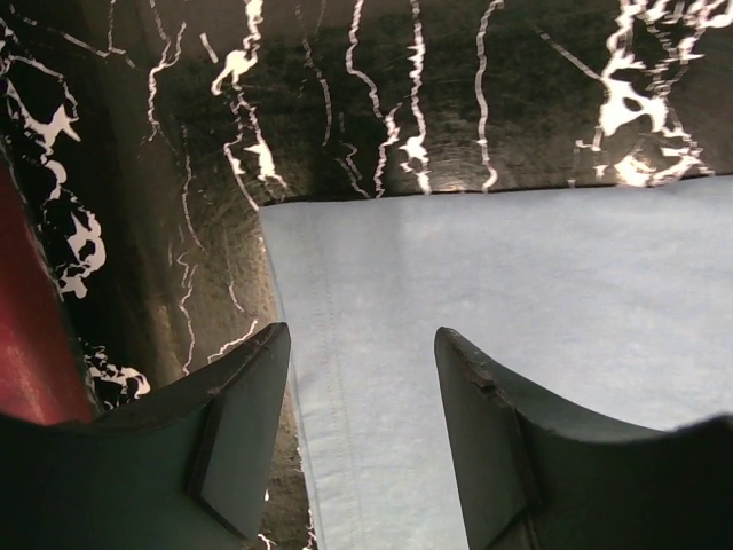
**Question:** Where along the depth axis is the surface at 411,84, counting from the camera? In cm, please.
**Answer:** 18.4 cm.

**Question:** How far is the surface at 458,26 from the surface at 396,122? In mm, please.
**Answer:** 44 mm.

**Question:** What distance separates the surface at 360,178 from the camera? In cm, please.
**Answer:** 19.6 cm.

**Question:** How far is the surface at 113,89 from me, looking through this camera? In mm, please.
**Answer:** 183 mm.

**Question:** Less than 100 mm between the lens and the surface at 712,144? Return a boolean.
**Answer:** False

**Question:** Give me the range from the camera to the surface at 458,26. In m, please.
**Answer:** 0.178 m.

